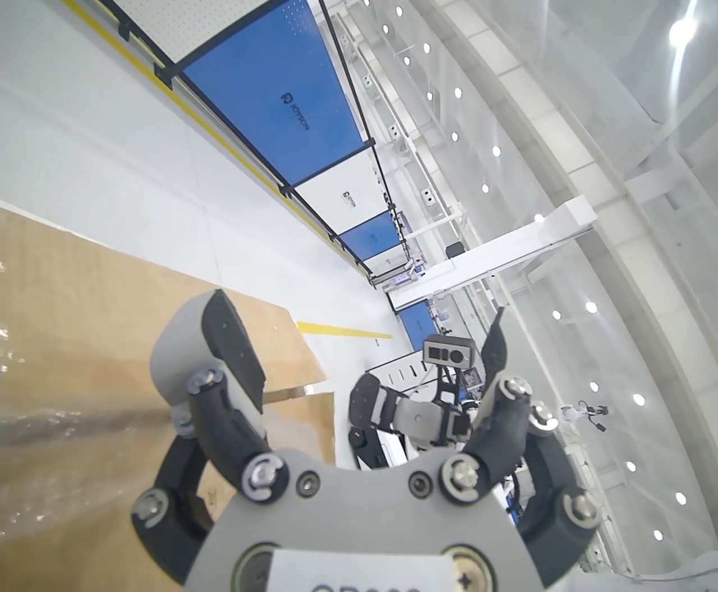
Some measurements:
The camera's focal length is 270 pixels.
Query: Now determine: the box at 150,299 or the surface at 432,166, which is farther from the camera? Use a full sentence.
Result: Measured from the camera, the farther of the box at 150,299 and the surface at 432,166 is the surface at 432,166.
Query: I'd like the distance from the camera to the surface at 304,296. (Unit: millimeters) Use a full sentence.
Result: Relative to the camera, the surface at 304,296 sits at a depth of 2407 mm.
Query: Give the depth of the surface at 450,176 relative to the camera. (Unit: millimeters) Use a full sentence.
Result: The depth of the surface at 450,176 is 6341 mm.
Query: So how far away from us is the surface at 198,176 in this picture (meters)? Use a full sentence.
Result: The surface at 198,176 is at a depth of 1.624 m.
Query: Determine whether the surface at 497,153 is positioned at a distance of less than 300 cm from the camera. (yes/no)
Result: No
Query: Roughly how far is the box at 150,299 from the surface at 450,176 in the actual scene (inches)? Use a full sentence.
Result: Between the box at 150,299 and the surface at 450,176, the distance is 281.1 in.
